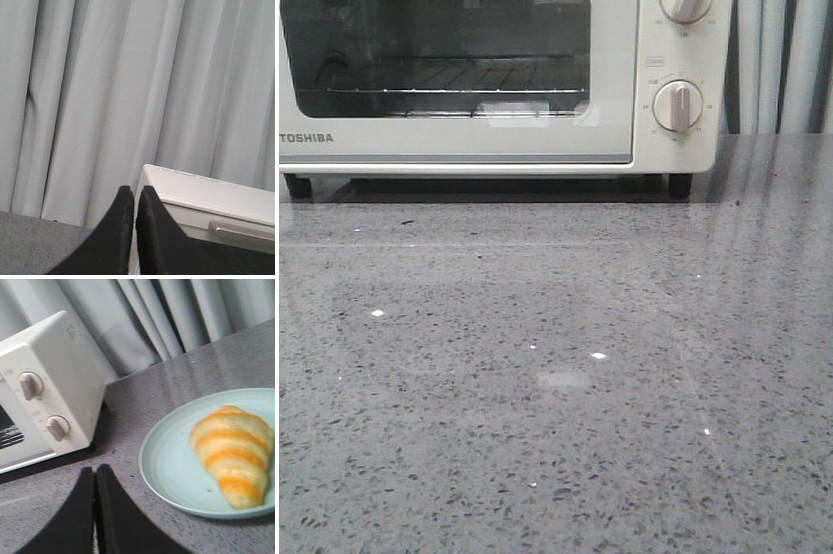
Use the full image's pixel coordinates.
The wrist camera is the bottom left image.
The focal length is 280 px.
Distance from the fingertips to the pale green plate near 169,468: 24.8 centimetres.
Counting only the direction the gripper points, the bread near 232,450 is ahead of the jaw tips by 14.2 centimetres.
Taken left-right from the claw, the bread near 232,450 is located 13.3 centimetres to the right.
